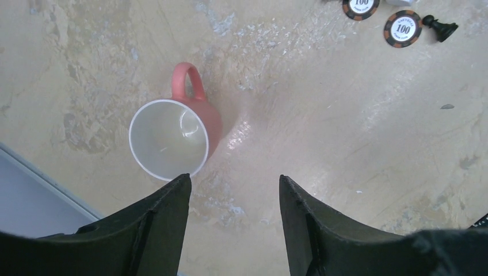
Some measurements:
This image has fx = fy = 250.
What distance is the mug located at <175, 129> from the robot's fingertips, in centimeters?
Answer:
21.5 centimeters.
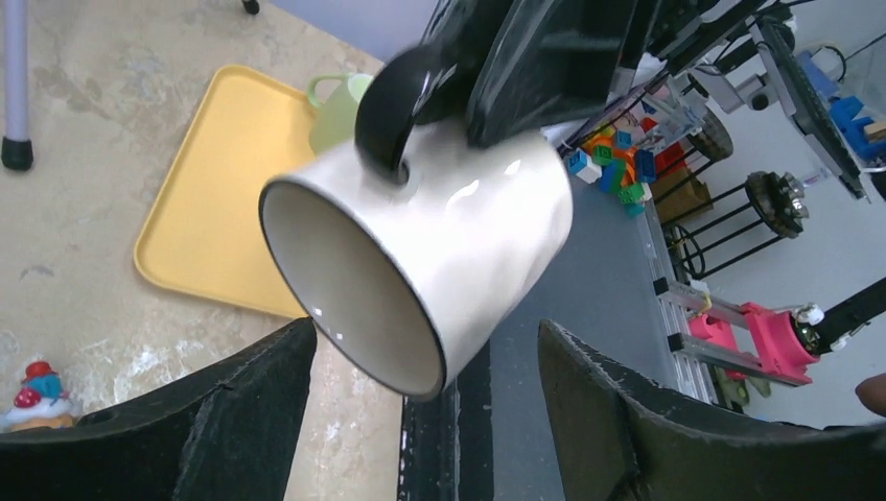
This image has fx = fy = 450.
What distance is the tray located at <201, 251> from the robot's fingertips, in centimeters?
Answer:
36.8 centimeters.
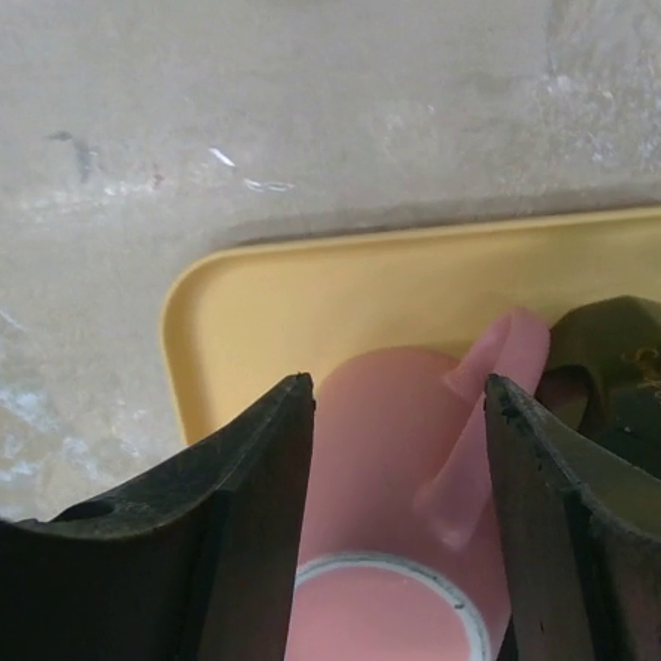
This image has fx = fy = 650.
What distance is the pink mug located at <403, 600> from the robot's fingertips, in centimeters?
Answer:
4.1 centimeters.
